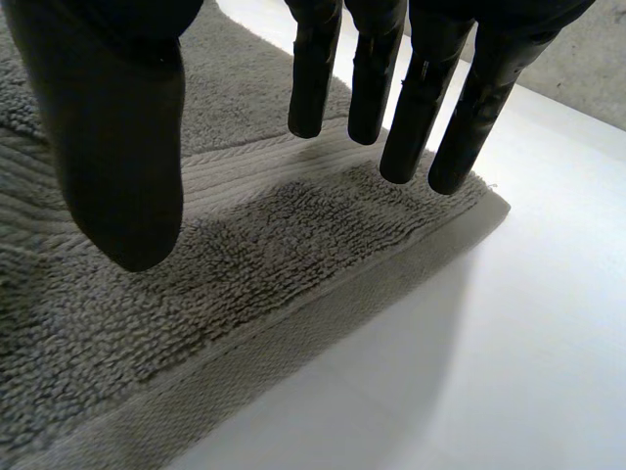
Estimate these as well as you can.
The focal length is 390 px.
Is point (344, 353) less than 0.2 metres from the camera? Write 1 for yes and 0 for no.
1
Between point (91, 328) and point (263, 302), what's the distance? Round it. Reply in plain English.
~0.05 metres
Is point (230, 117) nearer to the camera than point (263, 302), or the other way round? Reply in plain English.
That's point (263, 302).
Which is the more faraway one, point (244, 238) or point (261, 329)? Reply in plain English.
Point (244, 238) is deeper.
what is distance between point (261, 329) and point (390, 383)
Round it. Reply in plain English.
approx 0.04 metres
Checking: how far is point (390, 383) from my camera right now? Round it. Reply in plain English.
It's about 0.11 metres away.
